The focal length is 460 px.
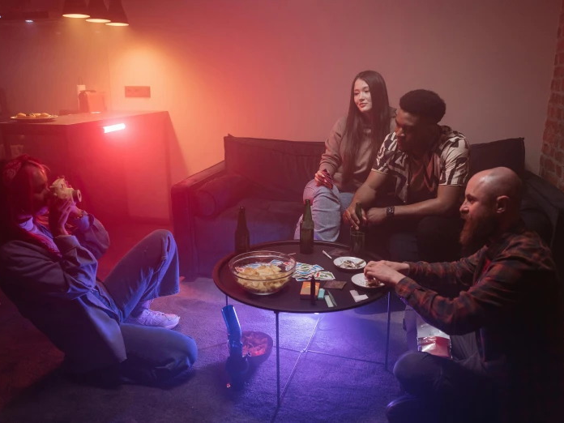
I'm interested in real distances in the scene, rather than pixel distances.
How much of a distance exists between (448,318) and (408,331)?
787mm

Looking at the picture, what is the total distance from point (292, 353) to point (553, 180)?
6.88ft

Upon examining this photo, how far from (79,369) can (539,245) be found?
1.78 meters

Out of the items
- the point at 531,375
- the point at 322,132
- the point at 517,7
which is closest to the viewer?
the point at 531,375

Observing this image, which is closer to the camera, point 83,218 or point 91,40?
point 83,218

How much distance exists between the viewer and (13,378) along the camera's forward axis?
2.07 m

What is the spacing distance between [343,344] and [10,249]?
5.02 ft

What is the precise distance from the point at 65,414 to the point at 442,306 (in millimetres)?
1513

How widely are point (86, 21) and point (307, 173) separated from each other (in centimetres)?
226

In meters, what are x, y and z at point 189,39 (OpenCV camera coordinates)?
(-0.75, -1.39, 3.73)

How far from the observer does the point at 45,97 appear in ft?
14.6

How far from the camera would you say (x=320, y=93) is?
358 centimetres

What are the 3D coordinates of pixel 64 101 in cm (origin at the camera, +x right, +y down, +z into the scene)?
(-206, -104, 439)

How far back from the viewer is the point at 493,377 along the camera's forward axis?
4.71 ft

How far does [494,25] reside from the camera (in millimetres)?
3151

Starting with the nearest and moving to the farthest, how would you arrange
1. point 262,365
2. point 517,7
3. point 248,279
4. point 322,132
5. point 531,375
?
point 531,375 → point 248,279 → point 262,365 → point 517,7 → point 322,132

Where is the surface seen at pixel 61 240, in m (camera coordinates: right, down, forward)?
(-0.83, 0.11, 1.75)

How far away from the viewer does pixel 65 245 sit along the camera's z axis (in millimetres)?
1749

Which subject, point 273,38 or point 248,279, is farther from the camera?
point 273,38

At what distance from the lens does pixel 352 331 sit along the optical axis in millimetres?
2430

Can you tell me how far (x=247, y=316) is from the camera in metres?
2.60

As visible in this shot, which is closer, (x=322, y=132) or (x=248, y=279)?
(x=248, y=279)

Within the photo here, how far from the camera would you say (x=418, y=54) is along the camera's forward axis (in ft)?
10.9
